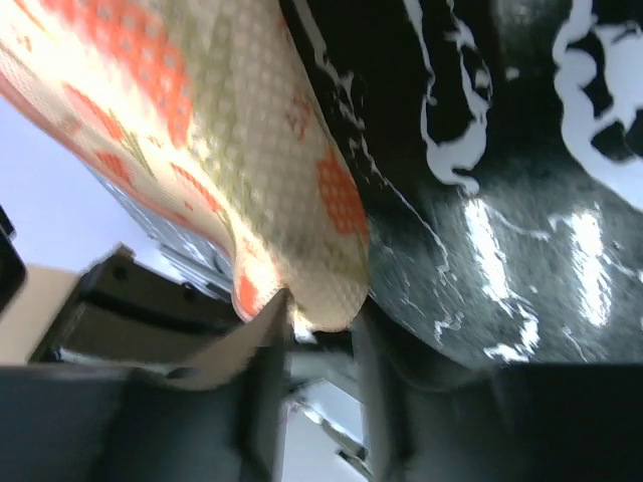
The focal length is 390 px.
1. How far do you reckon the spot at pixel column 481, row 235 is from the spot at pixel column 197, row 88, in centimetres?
9.6 centimetres
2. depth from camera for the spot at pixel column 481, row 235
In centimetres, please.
12.9 centimetres
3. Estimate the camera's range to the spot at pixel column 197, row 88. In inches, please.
4.0 inches
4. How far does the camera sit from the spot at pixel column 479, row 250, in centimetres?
13.5 centimetres
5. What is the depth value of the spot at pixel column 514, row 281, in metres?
0.134 metres
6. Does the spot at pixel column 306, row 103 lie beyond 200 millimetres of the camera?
Nope
